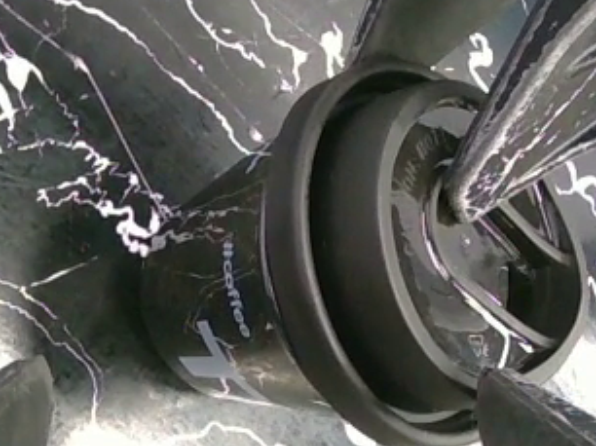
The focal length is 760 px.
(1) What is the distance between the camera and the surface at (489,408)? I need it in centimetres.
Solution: 14.0
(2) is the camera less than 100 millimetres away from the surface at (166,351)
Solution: No.
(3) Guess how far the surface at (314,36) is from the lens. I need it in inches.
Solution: 11.7
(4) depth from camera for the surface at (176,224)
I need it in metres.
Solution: 0.218
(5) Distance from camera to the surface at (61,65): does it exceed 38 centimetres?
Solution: No.
